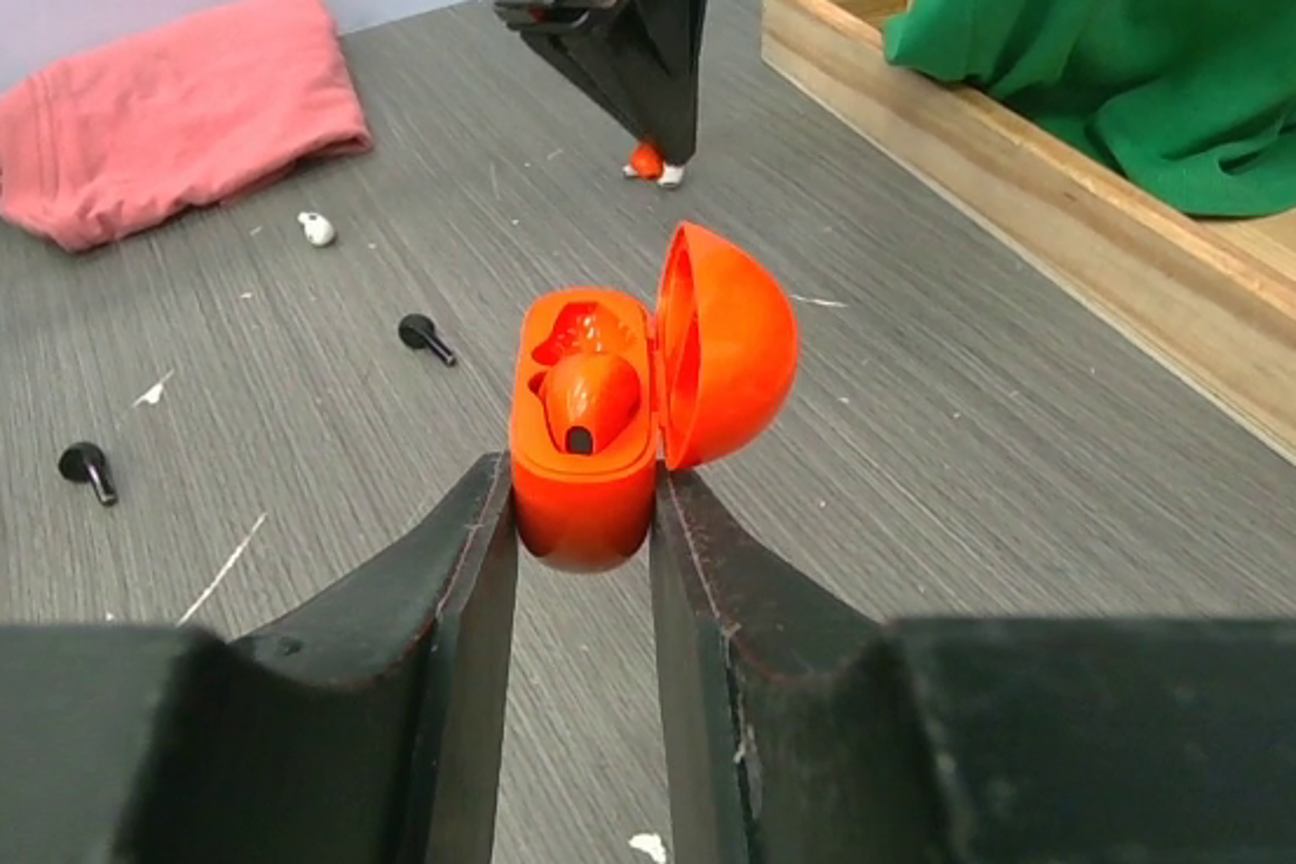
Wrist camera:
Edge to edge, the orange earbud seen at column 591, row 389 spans 14mm.
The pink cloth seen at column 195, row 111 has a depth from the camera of 526mm.
